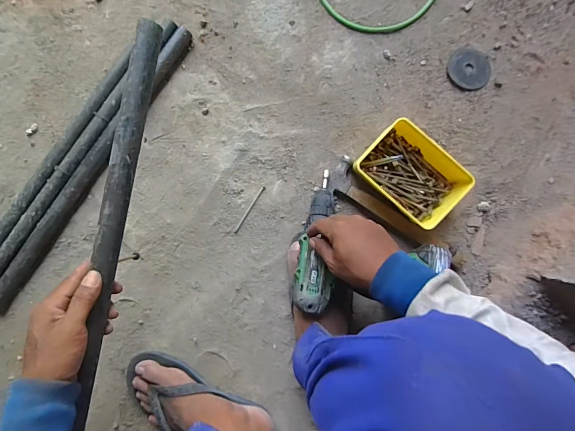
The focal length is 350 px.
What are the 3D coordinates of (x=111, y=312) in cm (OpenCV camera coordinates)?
(-21.1, 11.5, 41.2)

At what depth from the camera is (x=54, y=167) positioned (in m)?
0.590

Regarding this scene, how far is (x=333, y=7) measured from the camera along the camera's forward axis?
649mm

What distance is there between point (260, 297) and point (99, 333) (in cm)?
28.4

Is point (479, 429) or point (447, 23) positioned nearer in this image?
point (479, 429)

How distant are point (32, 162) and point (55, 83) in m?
0.158

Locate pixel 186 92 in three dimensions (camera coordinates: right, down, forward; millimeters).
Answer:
(-194, -232, 638)

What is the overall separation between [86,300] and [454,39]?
2.354 ft

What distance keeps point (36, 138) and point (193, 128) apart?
0.996 feet

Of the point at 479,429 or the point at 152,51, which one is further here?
the point at 152,51

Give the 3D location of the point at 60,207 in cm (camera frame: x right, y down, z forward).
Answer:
(-40.1, -1.4, 58.8)

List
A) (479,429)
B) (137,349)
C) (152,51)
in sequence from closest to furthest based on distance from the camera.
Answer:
(479,429) → (152,51) → (137,349)

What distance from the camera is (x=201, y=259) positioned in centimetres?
62.6

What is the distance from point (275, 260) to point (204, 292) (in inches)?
5.41

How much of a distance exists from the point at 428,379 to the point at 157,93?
624 millimetres

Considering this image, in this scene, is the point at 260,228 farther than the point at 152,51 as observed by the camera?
Yes

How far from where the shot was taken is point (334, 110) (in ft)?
2.099

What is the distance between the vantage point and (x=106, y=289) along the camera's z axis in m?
0.396

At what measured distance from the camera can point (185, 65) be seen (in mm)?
640

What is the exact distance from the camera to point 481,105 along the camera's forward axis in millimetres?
647

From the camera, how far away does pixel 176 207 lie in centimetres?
62.3

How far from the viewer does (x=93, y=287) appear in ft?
1.224

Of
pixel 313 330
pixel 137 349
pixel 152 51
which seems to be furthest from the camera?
pixel 137 349
